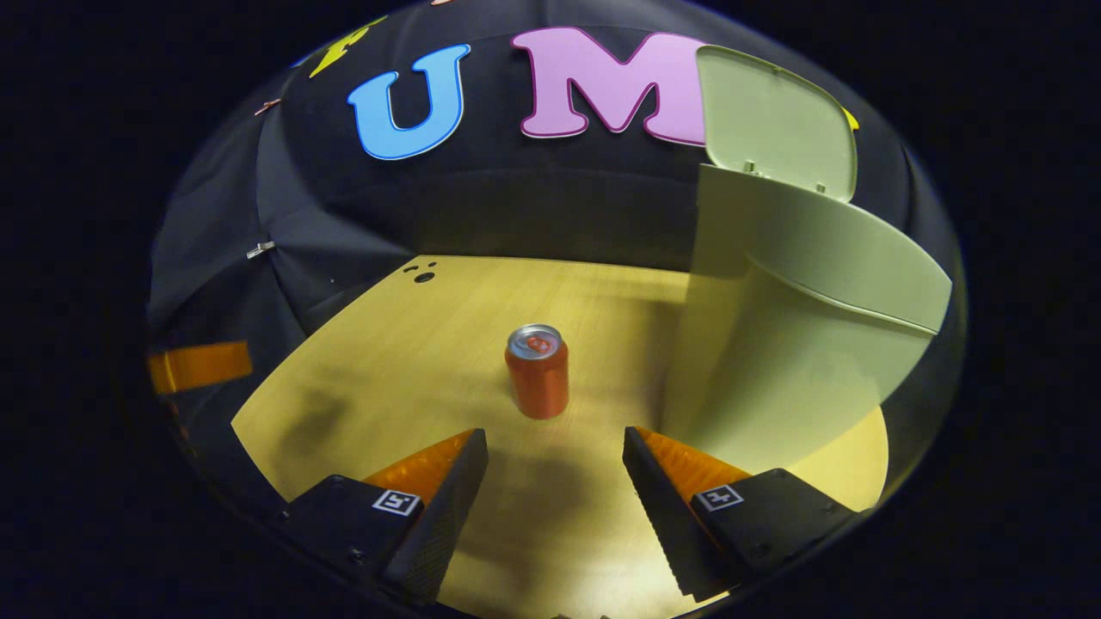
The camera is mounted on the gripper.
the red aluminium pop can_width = 56 millimeters
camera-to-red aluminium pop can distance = 250 millimeters
